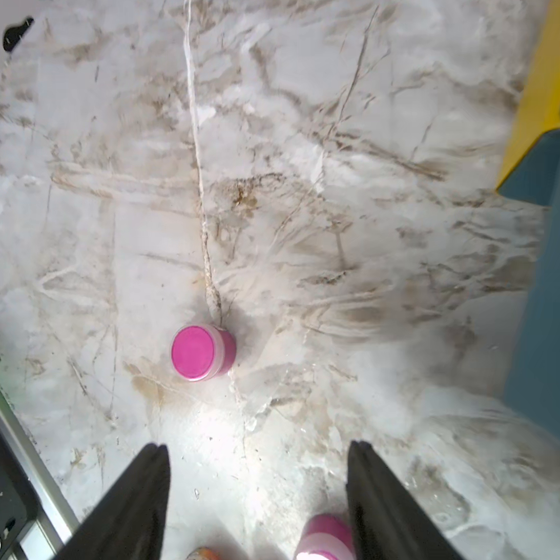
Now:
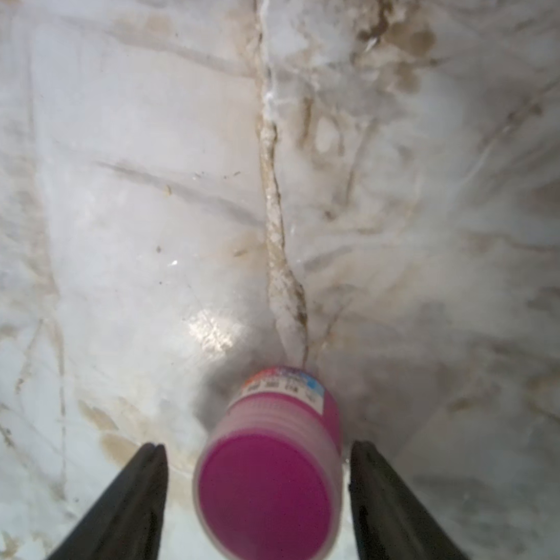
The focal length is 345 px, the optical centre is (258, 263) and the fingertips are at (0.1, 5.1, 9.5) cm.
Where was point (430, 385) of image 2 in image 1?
[268, 324]
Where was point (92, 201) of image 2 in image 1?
[136, 269]
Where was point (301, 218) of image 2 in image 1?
[217, 265]
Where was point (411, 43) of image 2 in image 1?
[250, 202]
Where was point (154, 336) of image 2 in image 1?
[160, 323]
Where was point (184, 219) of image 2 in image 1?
[173, 271]
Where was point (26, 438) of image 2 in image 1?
[94, 388]
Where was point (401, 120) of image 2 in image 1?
[249, 227]
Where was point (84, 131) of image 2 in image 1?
[134, 242]
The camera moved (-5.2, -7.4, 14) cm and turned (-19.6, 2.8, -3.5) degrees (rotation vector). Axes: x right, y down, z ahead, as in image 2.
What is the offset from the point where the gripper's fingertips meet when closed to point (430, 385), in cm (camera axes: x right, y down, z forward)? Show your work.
Same point in image 1: (268, 324)
Lens distortion: small
Corrected for the turn = (268, 324) rotated by (19.6, -2.8, 3.5) degrees = (251, 205)
Shift in y = 205 - 385 = -180 px
Pixels from centre = 205 - 263 = -58 px
Depth = (focal length * move down - pixels from centre * move ahead) / shift = (345 * (-7.4) - (-58) * 14) / (-180) = (-2553 - (-812)) / (-180) = -1741 / (-180) = 9.7 cm
Right of the camera ≈ 4.8 cm
Down from the camera ≈ 3.2 cm
From the fingertips = (right, down, depth) - fingertips = (4.8, 3.2, 9.7) - (0.1, 5.1, 9.5) = (4.7, -1.9, 0.2) cm
Between the fingers? maybe
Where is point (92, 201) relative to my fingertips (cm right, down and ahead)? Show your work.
Same point in image 1: (136, 269)
Lens distortion: small
Corrected for the turn = (136, 269) rotated by (19.6, -2.8, 3.5) degrees = (112, 137)
Shift in y = 137 - 201 = -64 px
Pixels from centre = 137 - 263 = -126 px
Depth = (focal length * move down - pixels from centre * move ahead) / shift = (345 * (-7.4) - (-126) * 14) / (-64) = (-2553 - (-1764)) / (-64) = -789 / (-64) = 12.3 cm
Right of the camera = (x - centre x) * depth / focal length = (92 - 258) * 12.3 / 345 = -5.9 cm
Down from the camera = (y - centre y) * depth / focal length = (201 - 263) * 12.3 / 345 = -2.2 cm
From the fingertips = (right, down, depth) - fingertips = (-5.9, -2.2, 12.3) - (0.1, 5.1, 9.5) = (-6.0, -7.3, 2.8) cm
Between the fingers? no
